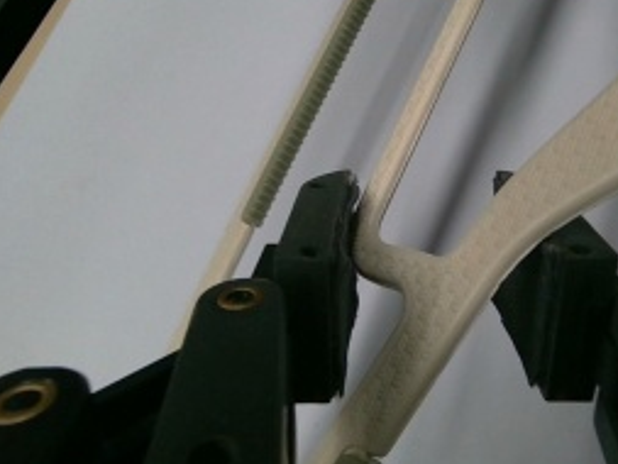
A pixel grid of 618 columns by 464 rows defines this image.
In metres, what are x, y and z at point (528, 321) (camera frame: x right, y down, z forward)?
(0.037, 0.015, 0.086)

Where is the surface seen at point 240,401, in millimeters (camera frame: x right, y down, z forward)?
(-7, 18, 60)

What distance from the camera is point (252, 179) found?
236mm

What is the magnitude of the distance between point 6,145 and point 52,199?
0.305ft

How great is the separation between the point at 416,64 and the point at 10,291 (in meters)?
0.24

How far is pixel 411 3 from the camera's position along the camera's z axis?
227mm

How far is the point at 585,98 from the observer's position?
0.537 feet

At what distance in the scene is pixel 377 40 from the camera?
229 mm

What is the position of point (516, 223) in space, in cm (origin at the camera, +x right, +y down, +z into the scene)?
(3.2, -0.1, 7.8)

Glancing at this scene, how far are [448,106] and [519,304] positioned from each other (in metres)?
0.12

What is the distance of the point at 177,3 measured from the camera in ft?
1.11

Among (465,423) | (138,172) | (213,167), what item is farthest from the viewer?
(138,172)

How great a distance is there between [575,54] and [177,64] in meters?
0.22

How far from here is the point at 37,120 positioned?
1.224ft

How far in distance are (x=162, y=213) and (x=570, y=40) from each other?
191 mm

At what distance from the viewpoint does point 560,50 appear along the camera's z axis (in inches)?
6.93

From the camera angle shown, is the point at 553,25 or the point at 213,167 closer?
the point at 553,25

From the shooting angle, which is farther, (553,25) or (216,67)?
(216,67)

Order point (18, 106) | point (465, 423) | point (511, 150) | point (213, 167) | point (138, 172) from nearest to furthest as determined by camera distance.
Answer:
point (465, 423)
point (511, 150)
point (213, 167)
point (138, 172)
point (18, 106)

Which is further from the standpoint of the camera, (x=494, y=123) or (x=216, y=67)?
(x=216, y=67)

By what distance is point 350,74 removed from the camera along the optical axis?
230 mm

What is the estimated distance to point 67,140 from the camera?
0.34 metres

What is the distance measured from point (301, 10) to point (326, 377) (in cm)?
22.7
